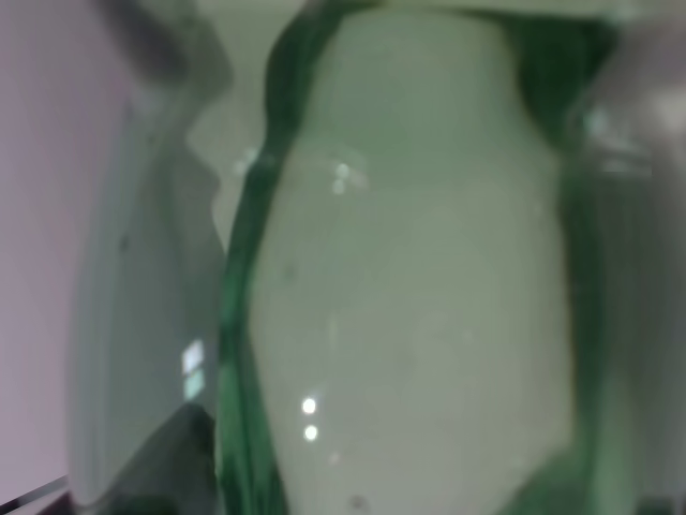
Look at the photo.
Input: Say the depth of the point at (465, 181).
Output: around 24.9 cm
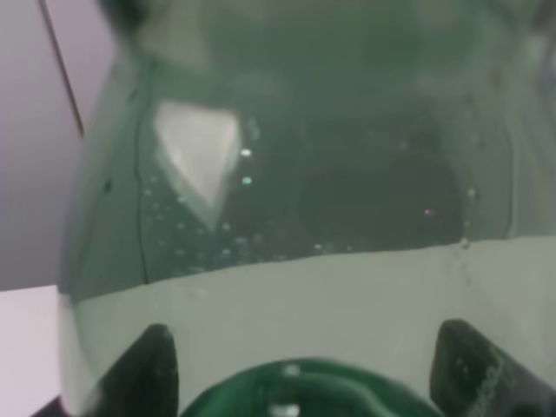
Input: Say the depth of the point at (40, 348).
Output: around 24.9 cm
